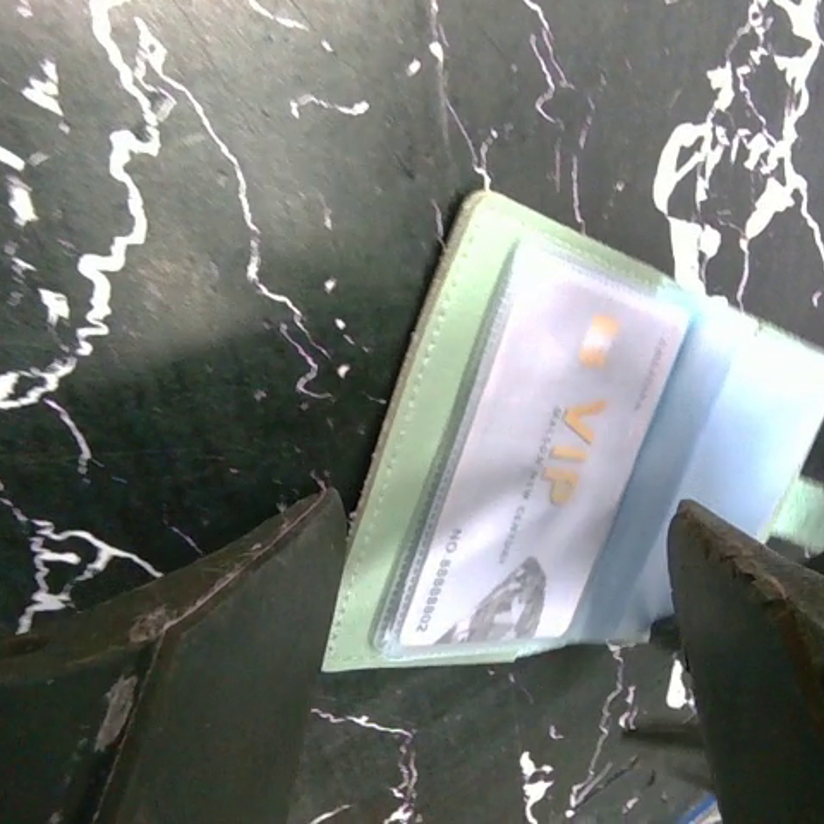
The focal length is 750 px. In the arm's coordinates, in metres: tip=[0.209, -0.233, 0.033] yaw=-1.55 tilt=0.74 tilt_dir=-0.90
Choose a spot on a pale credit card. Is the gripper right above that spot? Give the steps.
Pale credit card: pixel (586, 347)
Spot straight below the gripper: (456, 475)
Offset right in the picture ≈ 0.033 m
Offset up in the picture ≈ 0.022 m
Picture right, in the arm's axes = (cos(yaw), sin(yaw)) = (cos(-1.55), sin(-1.55)) = (0.021, -1.000)
Picture up, in the arm's axes = (-sin(yaw), cos(yaw)) = (1.000, 0.021)
Move = offset right · picture right + offset up · picture up = 0.033 · (0.021, -1.000) + 0.022 · (1.000, 0.021) = (0.023, -0.033) m
Goal = tip + move = (0.209, -0.233) + (0.023, -0.033) = (0.232, -0.266) m
Length of the move = √(0.023² + (-0.033)²) = 0.040 m
Lined up (within 0.02 m)? 0.040 ≥ 0.02, so no
